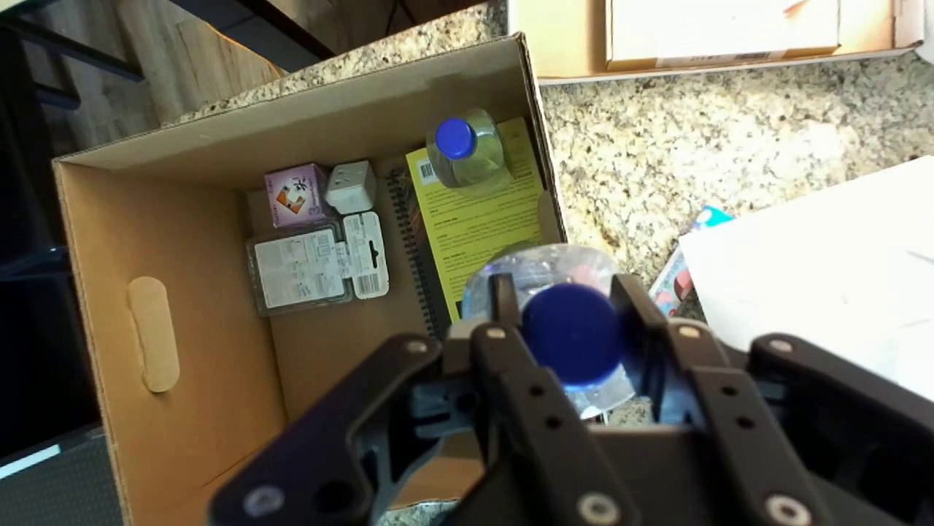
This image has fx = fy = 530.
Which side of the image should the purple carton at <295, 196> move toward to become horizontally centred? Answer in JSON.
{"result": "right"}

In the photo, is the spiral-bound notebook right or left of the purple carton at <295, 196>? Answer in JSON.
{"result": "right"}

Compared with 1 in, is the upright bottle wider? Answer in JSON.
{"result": true}

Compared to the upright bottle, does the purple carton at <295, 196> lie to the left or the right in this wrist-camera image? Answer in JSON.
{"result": "left"}

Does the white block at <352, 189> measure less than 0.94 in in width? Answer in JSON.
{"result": false}

